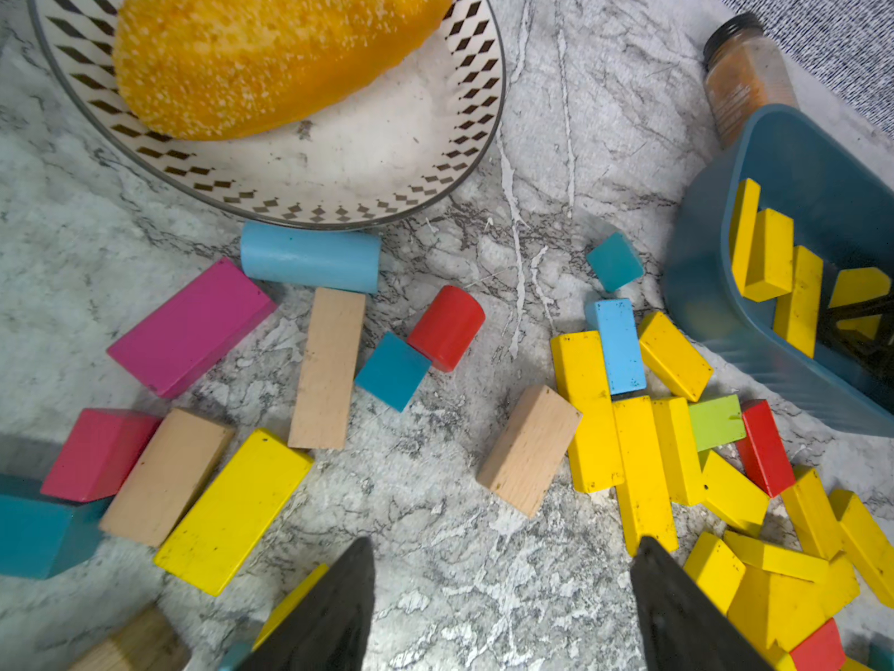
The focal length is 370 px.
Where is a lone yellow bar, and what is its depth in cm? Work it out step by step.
Position in the image: (233, 510)
Edge pixels: (205, 490), (264, 534)
Size in pixels = √((264 - 205)² + (534 - 490)²) = 74 px
Actual size ≈ 3.0 cm
Distance from the camera = focal length · actual size / size in pixels = 370 · 3.0 / 74 = 15.0 cm
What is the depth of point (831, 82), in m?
0.384
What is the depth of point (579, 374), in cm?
22.8
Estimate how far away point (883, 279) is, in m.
0.292
